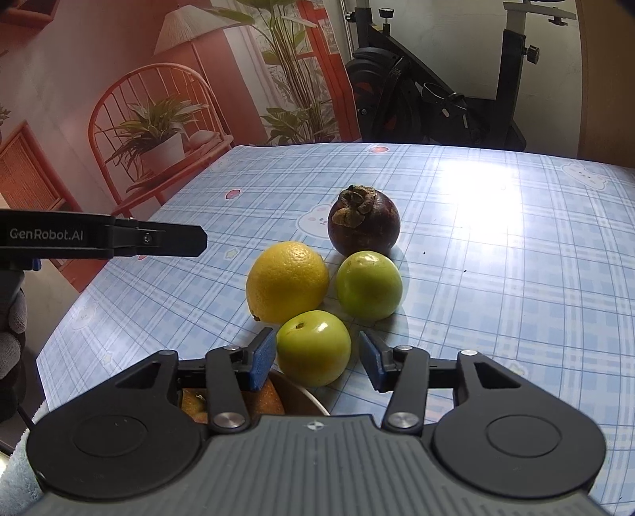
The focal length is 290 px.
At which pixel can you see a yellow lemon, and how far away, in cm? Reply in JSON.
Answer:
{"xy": [287, 282], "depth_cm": 19.5}

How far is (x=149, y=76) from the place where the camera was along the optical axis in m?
0.64

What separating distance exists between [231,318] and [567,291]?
10.94 inches

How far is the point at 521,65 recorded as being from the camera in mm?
517

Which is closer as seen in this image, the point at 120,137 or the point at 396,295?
the point at 396,295

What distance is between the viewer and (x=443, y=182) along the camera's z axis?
0.30 metres

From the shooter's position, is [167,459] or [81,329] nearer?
[167,459]

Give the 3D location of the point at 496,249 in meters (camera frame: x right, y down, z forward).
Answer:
(0.150, -0.010, 0.212)

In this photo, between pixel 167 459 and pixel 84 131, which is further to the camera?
pixel 84 131

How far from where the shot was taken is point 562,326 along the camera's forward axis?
0.14m

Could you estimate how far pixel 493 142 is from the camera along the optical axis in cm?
76.0

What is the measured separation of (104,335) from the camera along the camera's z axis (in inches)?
11.36

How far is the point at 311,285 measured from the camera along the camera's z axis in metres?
0.20

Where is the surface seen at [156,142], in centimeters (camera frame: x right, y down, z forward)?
(-47.6, -36.0, 74.9)

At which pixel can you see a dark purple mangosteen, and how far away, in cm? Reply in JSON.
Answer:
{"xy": [363, 222], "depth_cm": 21.4}

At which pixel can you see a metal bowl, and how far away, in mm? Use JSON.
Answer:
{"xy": [302, 397], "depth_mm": 137}

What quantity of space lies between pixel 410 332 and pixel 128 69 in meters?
0.93

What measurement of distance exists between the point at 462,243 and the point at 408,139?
99.4 cm

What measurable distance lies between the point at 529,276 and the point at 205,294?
0.29 metres

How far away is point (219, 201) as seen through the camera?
42.8 cm
